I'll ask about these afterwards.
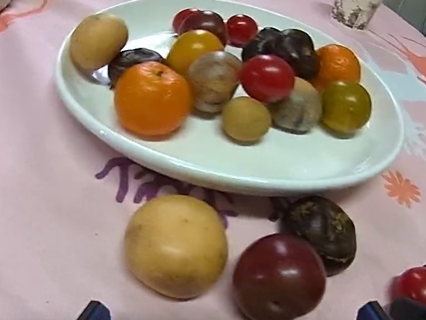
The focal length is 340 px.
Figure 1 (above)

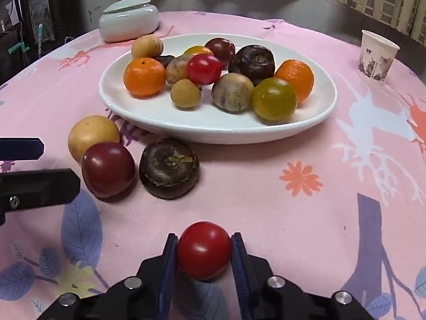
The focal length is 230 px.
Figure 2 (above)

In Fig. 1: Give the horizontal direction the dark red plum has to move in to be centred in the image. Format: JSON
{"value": "left"}

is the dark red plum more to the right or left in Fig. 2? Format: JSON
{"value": "left"}

